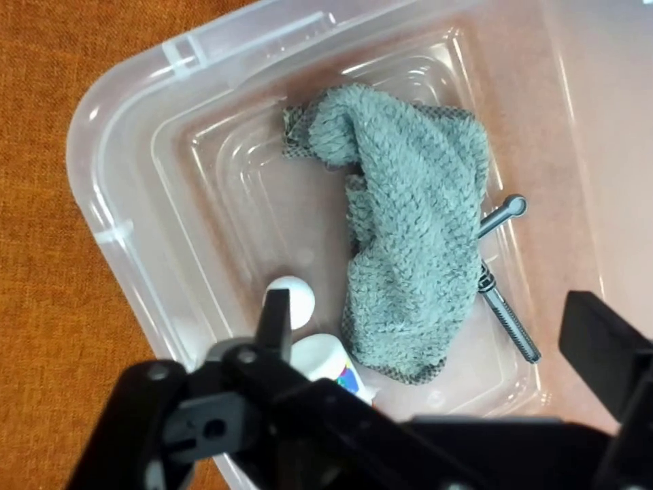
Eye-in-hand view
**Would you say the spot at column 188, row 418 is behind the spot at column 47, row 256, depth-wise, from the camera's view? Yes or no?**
no

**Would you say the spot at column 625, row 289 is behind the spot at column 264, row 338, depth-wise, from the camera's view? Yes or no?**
yes

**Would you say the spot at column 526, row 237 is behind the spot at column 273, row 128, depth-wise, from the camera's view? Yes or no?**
yes

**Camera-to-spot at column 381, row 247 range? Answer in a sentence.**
Seen from the camera, the spot at column 381, row 247 lies at a depth of 30.9 cm.

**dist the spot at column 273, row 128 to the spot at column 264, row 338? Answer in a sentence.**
The segment joining the spot at column 273, row 128 and the spot at column 264, row 338 has a length of 22.6 cm.

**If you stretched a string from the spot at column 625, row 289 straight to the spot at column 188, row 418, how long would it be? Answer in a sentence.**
A straight line from the spot at column 625, row 289 to the spot at column 188, row 418 would be 31.3 cm long.

